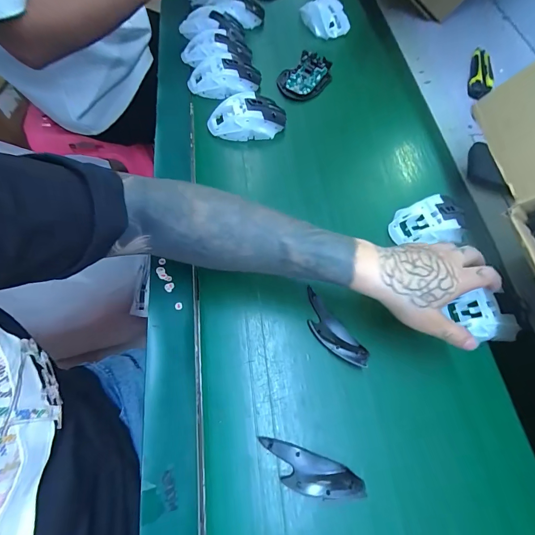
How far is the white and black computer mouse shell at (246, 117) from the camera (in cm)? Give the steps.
Endpoints: (207, 120), (286, 114)
Physical size: about 11.9 cm
Size in the image = sqrt((286 - 207)^2 + (120 - 114)^2) = 79 px
Focal length: about 310 px
Depth = focal length * physical size / size in the image = 310 * 11.9 / 79 = 46.7 cm
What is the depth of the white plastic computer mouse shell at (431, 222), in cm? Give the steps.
Endpoints: (388, 224), (465, 225)
Physical size: about 10.1 cm
Size in the image = sqrt((465 - 388)^2 + (225 - 224)^2) = 77 px
Depth = focal length * physical size / size in the image = 310 * 10.1 / 77 = 40.7 cm
